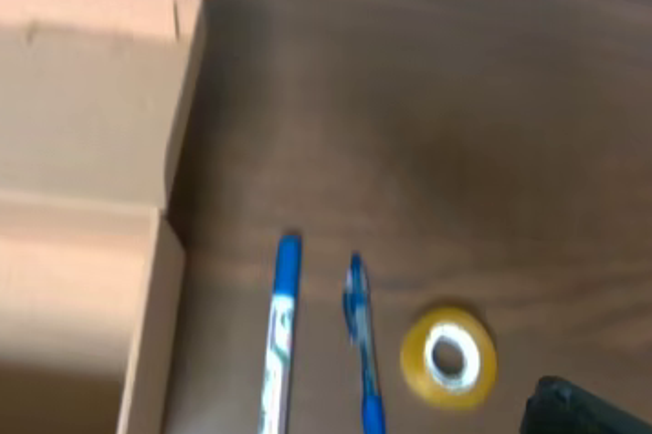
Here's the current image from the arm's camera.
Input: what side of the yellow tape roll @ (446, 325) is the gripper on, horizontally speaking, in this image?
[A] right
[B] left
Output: B
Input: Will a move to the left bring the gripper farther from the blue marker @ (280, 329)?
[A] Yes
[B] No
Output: A
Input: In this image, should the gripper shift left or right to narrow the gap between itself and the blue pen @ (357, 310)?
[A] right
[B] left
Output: A
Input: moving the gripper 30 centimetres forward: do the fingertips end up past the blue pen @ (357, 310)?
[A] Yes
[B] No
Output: A
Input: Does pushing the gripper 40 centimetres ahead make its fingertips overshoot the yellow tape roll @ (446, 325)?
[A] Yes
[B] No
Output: A
